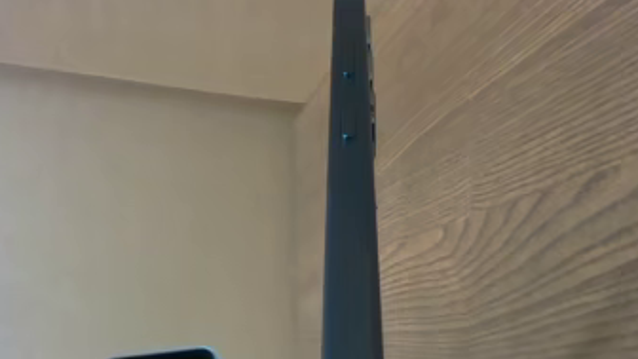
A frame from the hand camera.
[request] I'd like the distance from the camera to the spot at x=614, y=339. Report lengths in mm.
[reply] The spot at x=614, y=339 is at a depth of 305 millimetres.
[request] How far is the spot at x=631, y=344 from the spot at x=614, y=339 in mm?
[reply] Between the spot at x=631, y=344 and the spot at x=614, y=339, the distance is 11 millimetres.
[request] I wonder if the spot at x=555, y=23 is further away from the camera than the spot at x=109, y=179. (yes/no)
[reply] no
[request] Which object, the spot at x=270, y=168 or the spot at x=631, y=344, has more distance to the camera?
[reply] Out of the spot at x=270, y=168 and the spot at x=631, y=344, the one further from the camera is the spot at x=270, y=168.
